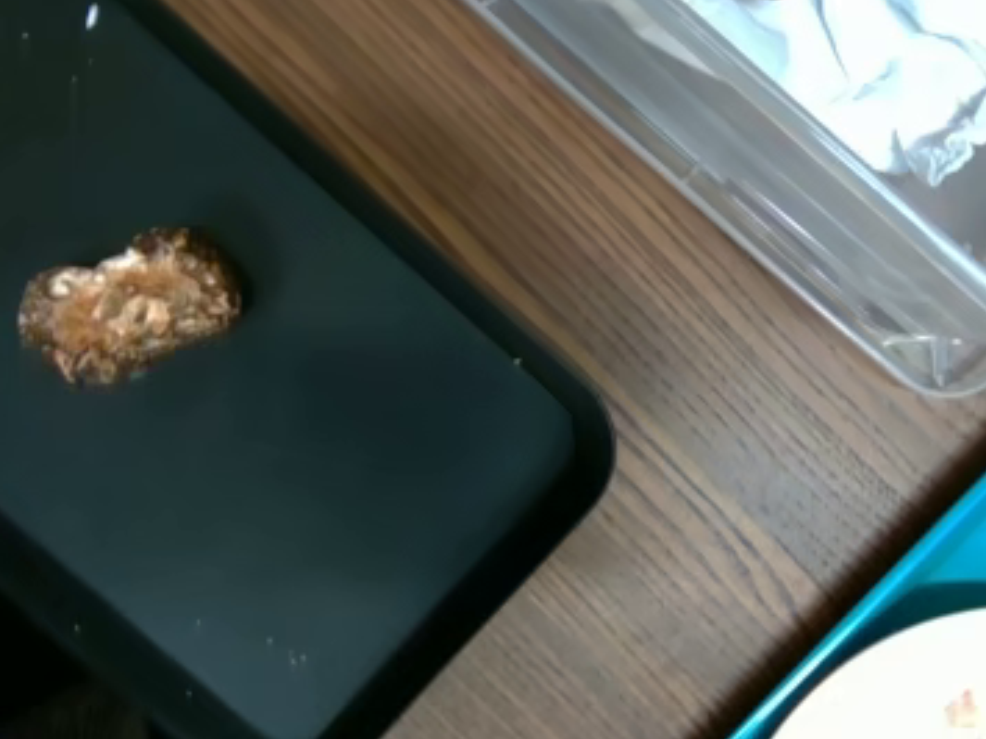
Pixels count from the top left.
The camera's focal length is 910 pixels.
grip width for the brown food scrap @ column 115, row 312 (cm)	3.3
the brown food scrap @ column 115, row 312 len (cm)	6.6
